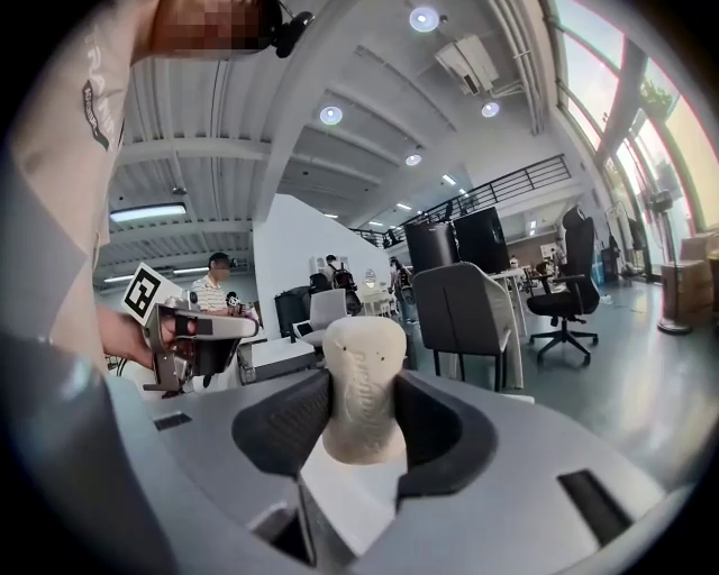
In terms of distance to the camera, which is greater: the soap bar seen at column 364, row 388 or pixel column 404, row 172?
pixel column 404, row 172

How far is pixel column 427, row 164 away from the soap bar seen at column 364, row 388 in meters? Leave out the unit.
7.48

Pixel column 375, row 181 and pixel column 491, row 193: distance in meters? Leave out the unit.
4.71

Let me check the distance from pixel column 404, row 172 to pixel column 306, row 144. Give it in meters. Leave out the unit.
3.98

